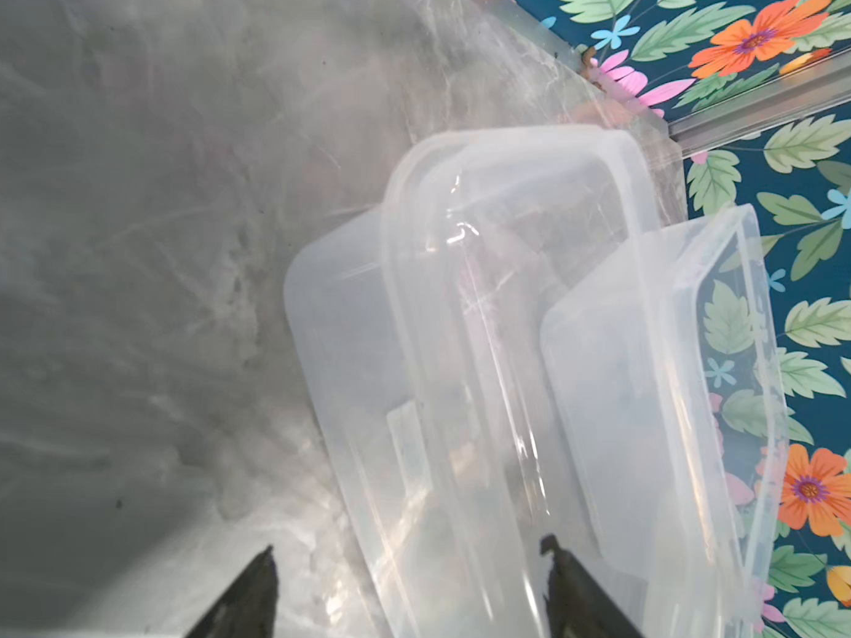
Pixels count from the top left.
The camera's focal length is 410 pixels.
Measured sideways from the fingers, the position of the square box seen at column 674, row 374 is 10.1 centimetres right.
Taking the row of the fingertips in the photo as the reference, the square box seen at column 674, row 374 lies above it.
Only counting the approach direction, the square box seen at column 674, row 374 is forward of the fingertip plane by 7.8 centimetres.
